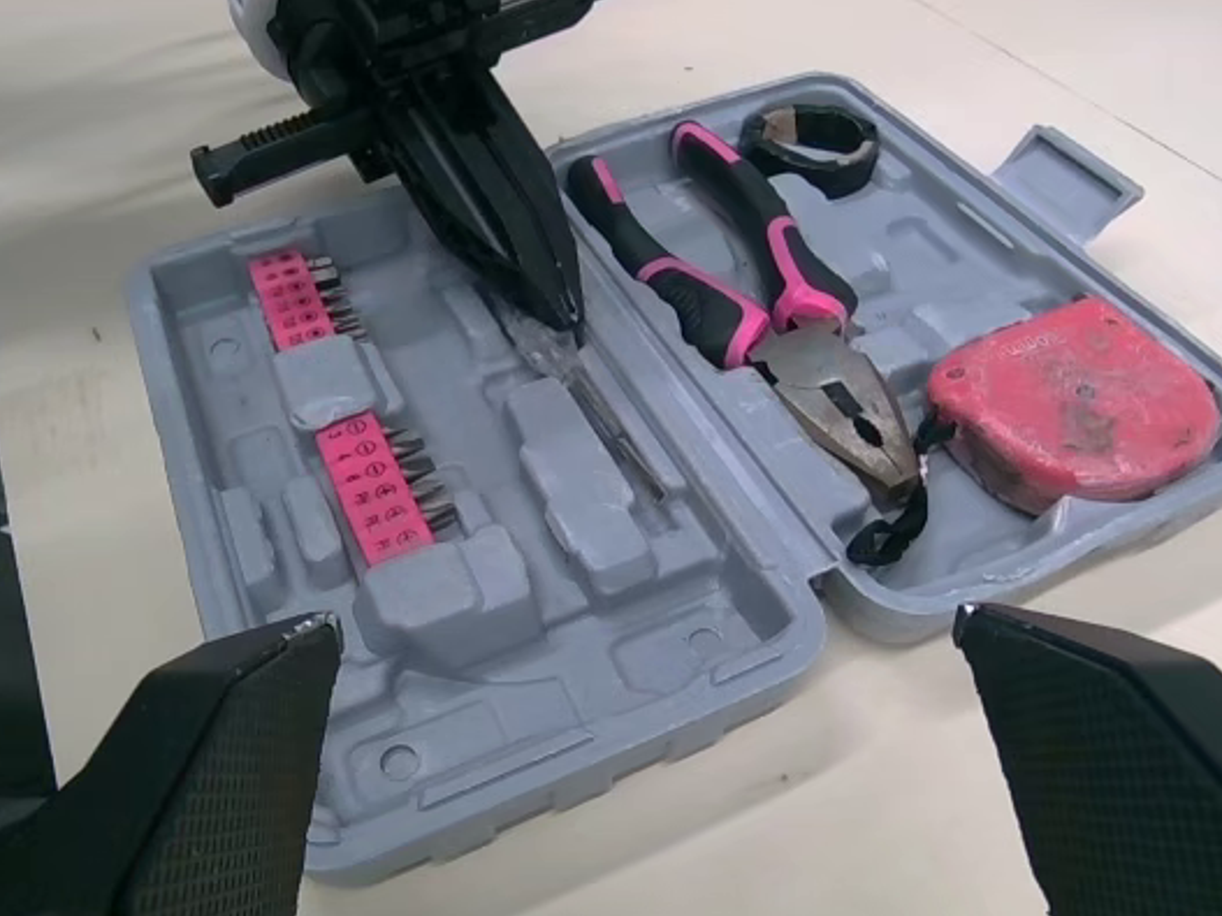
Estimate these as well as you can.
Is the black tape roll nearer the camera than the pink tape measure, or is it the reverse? pink tape measure
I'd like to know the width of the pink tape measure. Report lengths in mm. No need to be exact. 63
